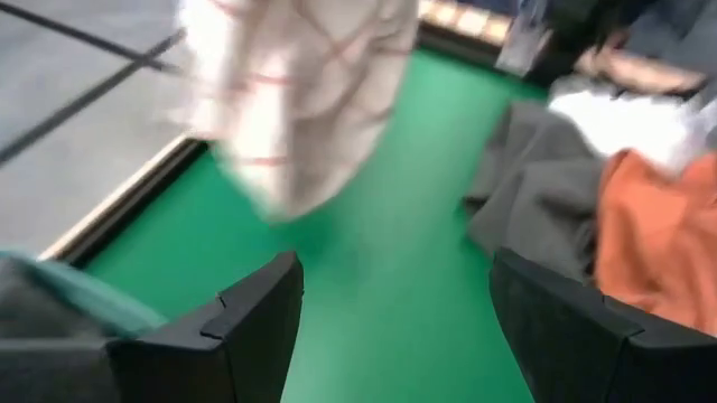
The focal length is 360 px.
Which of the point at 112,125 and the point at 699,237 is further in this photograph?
the point at 112,125

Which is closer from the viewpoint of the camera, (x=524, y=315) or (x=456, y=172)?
(x=524, y=315)

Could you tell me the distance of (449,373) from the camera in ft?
1.044

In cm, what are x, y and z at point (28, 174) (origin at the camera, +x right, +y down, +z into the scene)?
(-129.6, -12.0, 139.6)

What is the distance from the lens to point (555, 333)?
0.074 m

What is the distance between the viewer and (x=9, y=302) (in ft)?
0.741

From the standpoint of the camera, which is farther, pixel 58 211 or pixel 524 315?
pixel 58 211

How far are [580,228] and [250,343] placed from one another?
355 millimetres

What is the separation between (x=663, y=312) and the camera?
10.20 inches

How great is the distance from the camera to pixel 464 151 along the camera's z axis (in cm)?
48.0

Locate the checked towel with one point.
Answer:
(292, 102)

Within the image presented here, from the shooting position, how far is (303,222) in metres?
0.395

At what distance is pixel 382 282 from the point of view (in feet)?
1.191

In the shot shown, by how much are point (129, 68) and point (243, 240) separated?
189.3 cm

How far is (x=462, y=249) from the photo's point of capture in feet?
1.291

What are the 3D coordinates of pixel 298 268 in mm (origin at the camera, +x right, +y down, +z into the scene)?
(-17, 17, 97)

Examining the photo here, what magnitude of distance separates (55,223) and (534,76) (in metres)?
1.585

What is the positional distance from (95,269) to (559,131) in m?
0.485
